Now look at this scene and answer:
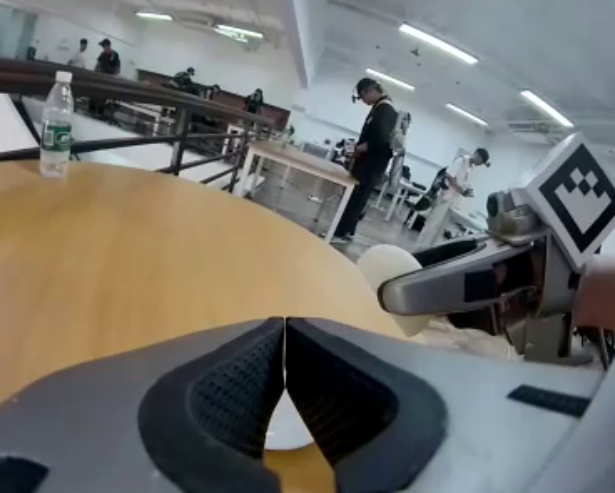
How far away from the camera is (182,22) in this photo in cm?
395.8

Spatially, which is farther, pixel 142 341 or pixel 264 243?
pixel 264 243

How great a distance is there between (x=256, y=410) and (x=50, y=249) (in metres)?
0.373

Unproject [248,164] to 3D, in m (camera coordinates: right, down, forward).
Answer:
(-0.498, -0.682, 1.995)

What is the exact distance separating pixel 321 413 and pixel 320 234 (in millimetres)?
2691

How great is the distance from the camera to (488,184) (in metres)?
5.195

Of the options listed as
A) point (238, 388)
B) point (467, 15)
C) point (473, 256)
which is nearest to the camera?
point (238, 388)

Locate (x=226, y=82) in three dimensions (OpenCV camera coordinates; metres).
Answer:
(-1.794, -3.631, 4.670)

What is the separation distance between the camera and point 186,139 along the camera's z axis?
1167mm

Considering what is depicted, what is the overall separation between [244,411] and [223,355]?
0.085ft

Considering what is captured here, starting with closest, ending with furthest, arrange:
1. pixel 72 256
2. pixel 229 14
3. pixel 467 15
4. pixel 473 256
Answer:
1. pixel 473 256
2. pixel 72 256
3. pixel 467 15
4. pixel 229 14

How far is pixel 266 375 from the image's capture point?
0.097 m

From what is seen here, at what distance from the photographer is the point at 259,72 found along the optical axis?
15.156ft

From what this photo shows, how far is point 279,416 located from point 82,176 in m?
0.613

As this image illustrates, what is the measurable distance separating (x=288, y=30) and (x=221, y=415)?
3.448 metres

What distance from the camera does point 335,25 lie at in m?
3.763

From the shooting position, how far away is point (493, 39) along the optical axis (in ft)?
8.710

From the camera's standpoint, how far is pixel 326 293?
18.29 inches

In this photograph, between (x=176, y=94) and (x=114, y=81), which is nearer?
(x=114, y=81)

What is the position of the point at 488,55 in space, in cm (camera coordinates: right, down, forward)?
(329.9, -310.5, 313.0)

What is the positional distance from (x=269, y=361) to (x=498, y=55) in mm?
5440

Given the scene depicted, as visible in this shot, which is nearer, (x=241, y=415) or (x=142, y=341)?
(x=241, y=415)

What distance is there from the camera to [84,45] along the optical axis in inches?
125.39
